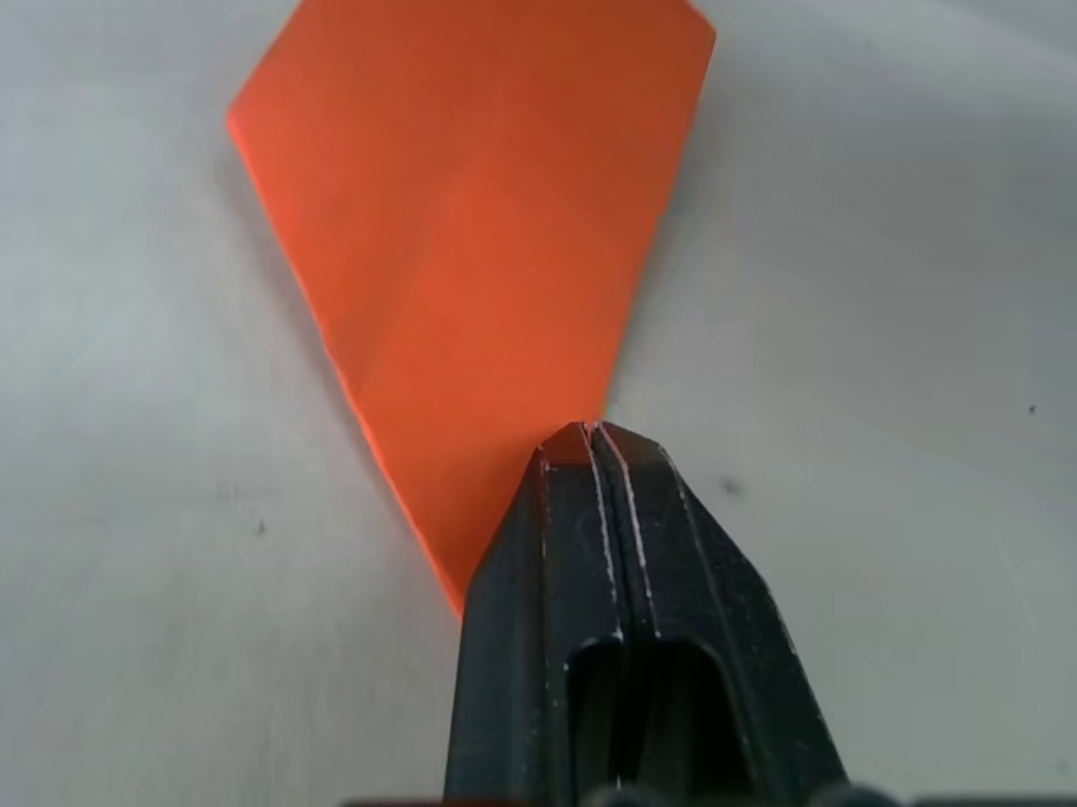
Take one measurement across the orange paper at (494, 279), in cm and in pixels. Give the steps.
Real size ≈ 6.4 cm
Opposite edges: (267, 208), (625, 321)
Size in the image = √((625 - 267)² + (321 - 208)²) = 375 px
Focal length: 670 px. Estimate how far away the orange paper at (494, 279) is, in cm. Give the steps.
Depth = focal length × real size / size in the image = 670 × 6.4 / 375 = 11.4 cm
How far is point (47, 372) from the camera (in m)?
0.10
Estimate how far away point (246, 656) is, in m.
0.09
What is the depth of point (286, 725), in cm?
8.5
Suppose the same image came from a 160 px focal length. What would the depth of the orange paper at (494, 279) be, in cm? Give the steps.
Depth = focal length × real size / size in the image = 160 × 6.4 / 375 = 2.7 cm
